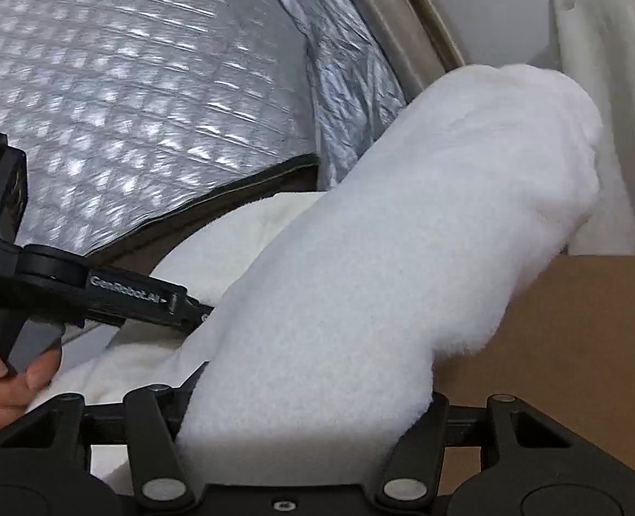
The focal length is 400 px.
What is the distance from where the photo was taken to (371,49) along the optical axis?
40.70 inches

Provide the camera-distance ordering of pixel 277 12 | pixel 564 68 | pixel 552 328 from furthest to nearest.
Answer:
pixel 277 12, pixel 564 68, pixel 552 328

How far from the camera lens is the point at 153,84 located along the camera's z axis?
724 millimetres

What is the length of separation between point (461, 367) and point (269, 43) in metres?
0.802

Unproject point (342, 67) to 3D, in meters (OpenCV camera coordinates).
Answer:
(0.076, -0.532, 1.052)

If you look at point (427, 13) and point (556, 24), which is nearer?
point (556, 24)

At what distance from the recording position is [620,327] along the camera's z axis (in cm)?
37.5

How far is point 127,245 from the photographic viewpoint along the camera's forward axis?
2.447 feet

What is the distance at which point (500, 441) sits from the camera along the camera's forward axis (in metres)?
0.069

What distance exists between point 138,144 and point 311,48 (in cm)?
60.2

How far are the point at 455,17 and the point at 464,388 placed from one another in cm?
124.8

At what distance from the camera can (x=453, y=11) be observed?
1.147 meters

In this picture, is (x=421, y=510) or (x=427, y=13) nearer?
(x=421, y=510)

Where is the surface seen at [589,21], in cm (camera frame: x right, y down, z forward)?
(58.1, -49.9, 60.5)

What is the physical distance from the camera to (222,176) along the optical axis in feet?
2.358

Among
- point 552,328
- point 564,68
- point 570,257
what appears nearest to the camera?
point 552,328

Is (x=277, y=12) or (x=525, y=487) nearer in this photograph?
(x=525, y=487)

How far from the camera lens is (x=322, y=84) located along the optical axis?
3.502 ft

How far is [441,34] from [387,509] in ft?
4.363

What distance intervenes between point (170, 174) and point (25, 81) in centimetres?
38.7

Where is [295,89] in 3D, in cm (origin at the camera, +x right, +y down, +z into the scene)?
(-4.5, -37.7, 85.9)

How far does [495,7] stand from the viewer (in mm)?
1045

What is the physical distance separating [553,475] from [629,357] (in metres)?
0.402
